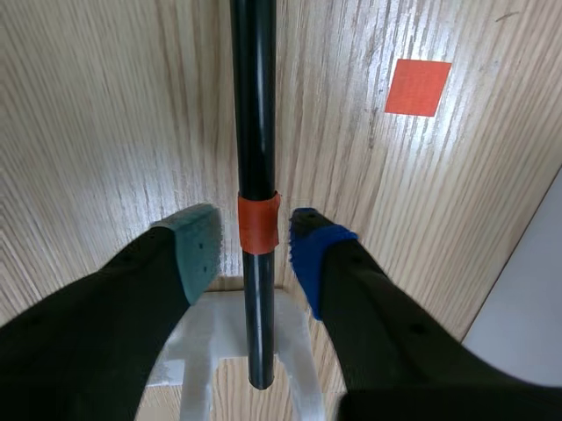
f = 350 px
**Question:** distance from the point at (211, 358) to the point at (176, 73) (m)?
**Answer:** 0.115 m

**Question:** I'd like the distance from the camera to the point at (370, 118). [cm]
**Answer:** 12.7 cm

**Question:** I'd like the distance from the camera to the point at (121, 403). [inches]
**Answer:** 2.8 in

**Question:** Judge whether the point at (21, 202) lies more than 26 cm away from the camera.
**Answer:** No

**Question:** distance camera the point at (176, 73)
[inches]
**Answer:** 4.3 in

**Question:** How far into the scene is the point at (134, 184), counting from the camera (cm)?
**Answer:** 13.2 cm

